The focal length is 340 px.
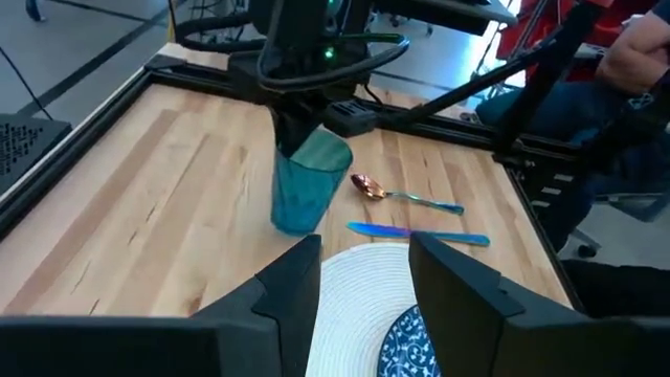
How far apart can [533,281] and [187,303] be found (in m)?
0.470

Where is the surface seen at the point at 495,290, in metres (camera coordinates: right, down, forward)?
(0.032, 0.020, 0.068)

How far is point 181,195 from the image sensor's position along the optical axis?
471mm

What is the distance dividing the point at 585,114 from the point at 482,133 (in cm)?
60.9

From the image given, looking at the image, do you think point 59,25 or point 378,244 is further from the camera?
point 59,25

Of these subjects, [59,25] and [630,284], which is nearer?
[630,284]

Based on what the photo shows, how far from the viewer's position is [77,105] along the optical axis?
168.0cm

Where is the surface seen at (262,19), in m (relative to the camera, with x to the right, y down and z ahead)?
(-0.063, -0.143, 0.280)

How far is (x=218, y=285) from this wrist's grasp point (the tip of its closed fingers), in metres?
0.328

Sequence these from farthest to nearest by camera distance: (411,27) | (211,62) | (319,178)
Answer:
(411,27), (211,62), (319,178)

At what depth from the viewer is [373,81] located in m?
2.456

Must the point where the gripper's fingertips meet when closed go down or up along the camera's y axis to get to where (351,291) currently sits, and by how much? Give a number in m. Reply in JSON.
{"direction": "down", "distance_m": 0.104}

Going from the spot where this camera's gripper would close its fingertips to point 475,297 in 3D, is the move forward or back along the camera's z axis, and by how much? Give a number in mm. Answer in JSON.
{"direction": "back", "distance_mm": 43}

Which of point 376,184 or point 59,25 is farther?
point 59,25

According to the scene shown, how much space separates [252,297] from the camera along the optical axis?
0.064m

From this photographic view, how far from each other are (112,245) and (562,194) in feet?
2.924

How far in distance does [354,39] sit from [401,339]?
32.2 centimetres

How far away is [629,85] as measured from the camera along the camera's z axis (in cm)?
104.7

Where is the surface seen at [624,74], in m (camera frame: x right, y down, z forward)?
(0.892, -0.363, 1.043)

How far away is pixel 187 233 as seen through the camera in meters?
0.429

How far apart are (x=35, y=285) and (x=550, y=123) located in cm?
129.8

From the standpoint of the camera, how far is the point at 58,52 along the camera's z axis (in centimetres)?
197.1

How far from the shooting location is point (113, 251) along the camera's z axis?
39.1cm

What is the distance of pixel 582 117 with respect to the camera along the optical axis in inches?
42.60

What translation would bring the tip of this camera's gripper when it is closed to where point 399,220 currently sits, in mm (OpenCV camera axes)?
(85, 25, 417)

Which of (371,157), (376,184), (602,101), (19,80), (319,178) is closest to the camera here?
(319,178)

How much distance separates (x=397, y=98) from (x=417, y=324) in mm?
549
